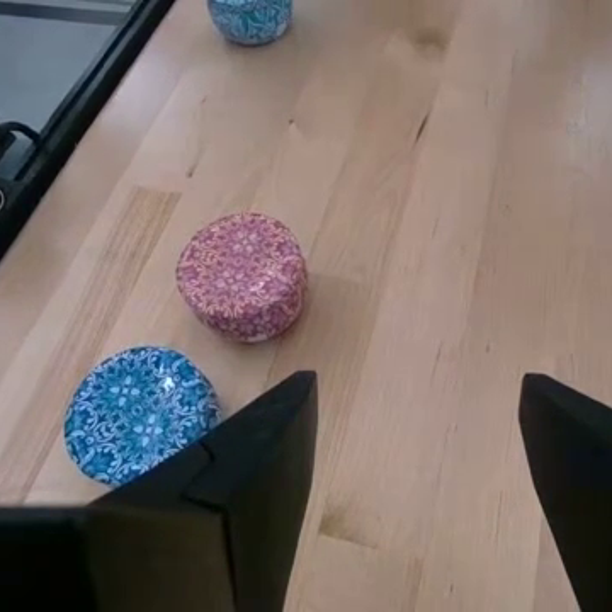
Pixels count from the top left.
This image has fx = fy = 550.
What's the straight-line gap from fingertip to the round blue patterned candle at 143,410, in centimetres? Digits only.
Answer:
16.9
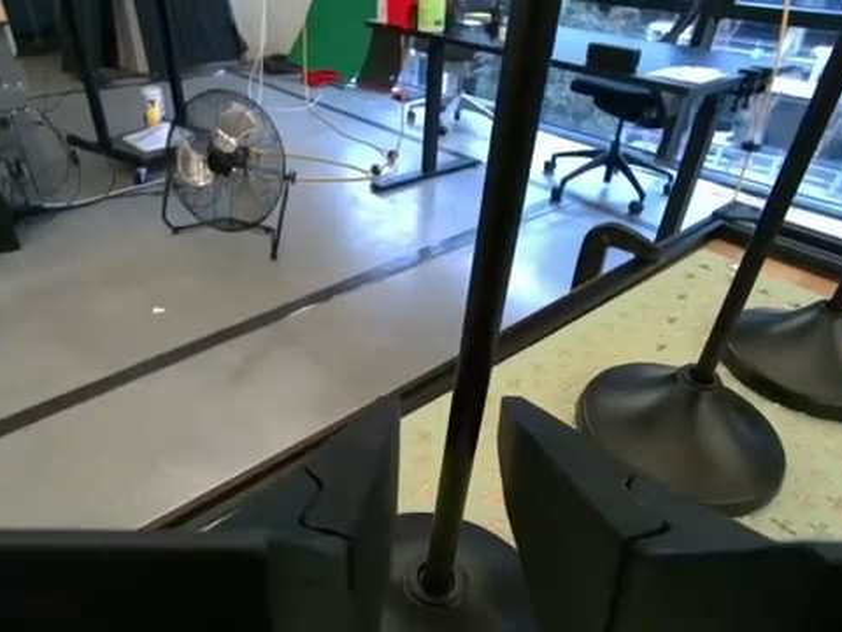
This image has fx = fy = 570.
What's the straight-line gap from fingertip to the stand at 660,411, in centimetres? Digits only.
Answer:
12.6
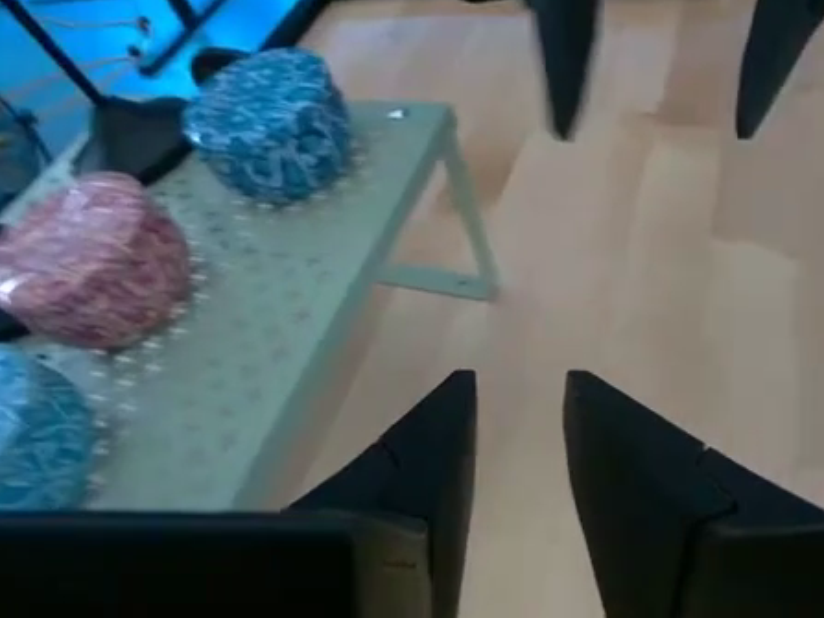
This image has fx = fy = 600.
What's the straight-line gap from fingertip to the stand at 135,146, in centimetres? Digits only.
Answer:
25.8
